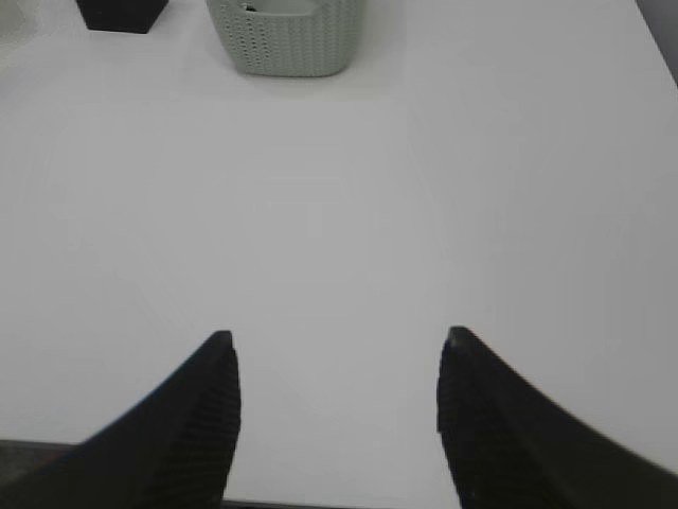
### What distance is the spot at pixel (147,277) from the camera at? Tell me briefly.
392 millimetres or so.

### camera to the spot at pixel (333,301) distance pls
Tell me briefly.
Roughly 379 millimetres.

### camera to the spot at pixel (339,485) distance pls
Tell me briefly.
I'd estimate 307 millimetres.

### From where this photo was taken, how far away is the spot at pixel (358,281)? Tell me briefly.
About 388 millimetres from the camera.

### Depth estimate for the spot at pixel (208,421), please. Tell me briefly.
It's 93 millimetres away.

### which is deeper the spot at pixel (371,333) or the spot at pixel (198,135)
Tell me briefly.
Probably the spot at pixel (198,135).

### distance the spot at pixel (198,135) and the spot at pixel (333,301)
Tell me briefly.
They're about 215 millimetres apart.

